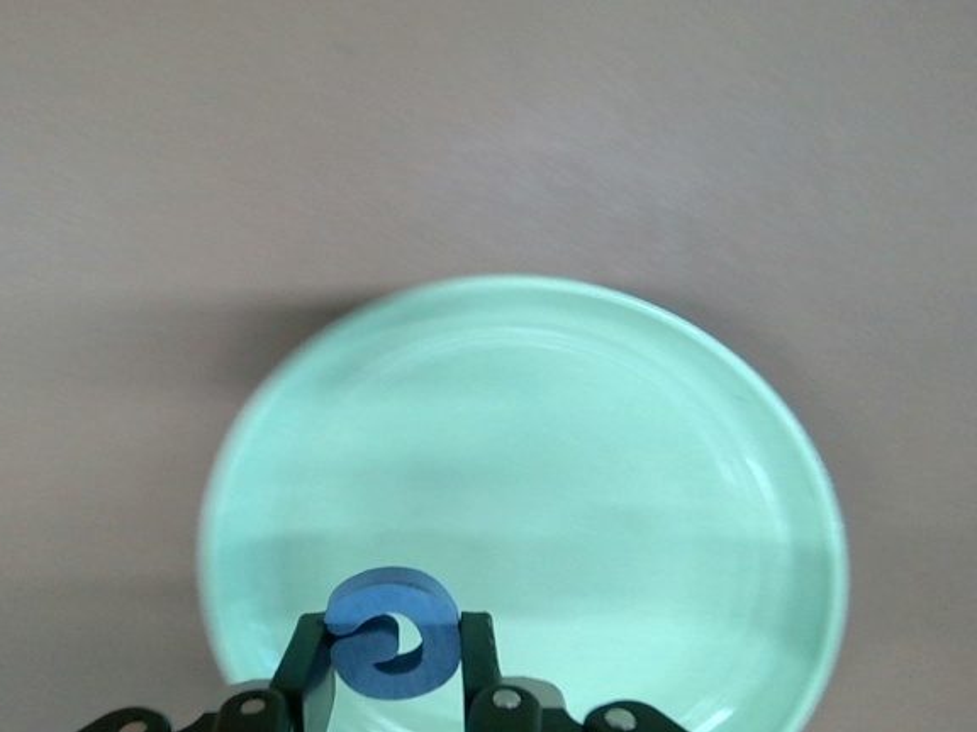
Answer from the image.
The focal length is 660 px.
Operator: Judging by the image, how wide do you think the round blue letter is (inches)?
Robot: 1.2 inches.
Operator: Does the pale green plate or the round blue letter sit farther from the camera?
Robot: The pale green plate.
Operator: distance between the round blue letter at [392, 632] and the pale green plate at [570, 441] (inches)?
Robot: 3.6 inches.
